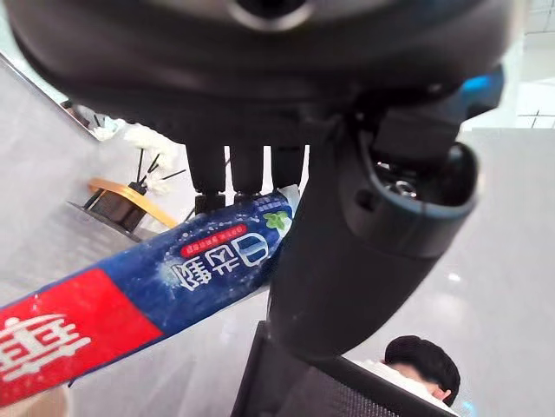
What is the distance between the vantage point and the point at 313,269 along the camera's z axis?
0.065 meters

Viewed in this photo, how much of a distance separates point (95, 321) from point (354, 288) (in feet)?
0.265

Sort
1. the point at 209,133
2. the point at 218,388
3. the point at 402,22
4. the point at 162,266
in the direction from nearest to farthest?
the point at 402,22, the point at 209,133, the point at 162,266, the point at 218,388

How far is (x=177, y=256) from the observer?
0.296ft

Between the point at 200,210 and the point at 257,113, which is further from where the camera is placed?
the point at 200,210

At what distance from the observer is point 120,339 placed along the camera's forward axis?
8.4 cm

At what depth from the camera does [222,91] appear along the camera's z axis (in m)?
0.047

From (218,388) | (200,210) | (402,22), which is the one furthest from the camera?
(218,388)

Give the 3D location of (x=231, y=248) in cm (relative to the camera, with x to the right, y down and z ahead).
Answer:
(-1.7, 1.1, 9.4)

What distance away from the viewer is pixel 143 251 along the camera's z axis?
0.091 meters

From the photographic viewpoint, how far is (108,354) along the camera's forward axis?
0.083 meters

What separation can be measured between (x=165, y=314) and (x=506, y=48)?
4.19 inches

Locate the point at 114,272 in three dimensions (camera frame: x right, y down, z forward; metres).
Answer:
(-0.054, 0.018, 0.086)

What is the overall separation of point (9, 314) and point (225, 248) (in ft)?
0.221

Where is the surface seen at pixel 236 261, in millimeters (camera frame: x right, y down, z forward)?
(-15, 16, 94)

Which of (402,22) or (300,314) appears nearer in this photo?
(402,22)

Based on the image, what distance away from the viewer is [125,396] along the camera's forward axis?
530 millimetres

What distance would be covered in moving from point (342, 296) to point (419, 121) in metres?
0.042

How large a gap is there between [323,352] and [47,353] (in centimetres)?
8.6

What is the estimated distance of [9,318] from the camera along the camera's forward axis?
0.253 ft

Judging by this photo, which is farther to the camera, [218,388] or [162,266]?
[218,388]

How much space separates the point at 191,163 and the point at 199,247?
51 millimetres

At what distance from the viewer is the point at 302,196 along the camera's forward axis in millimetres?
65
